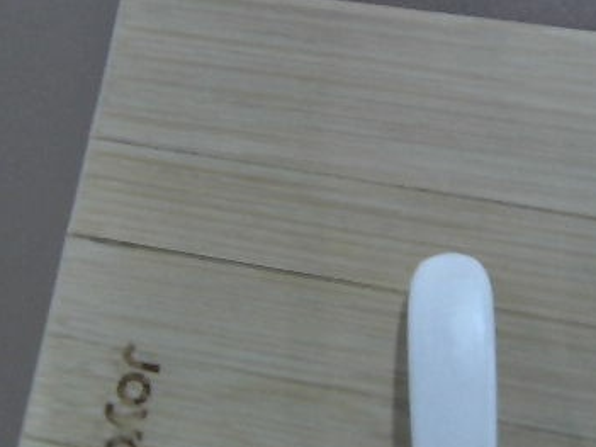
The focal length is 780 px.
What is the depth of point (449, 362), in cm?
15.2
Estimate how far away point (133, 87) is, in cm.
18.7
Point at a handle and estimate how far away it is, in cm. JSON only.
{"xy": [452, 328], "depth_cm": 15.4}
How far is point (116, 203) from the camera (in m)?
0.182
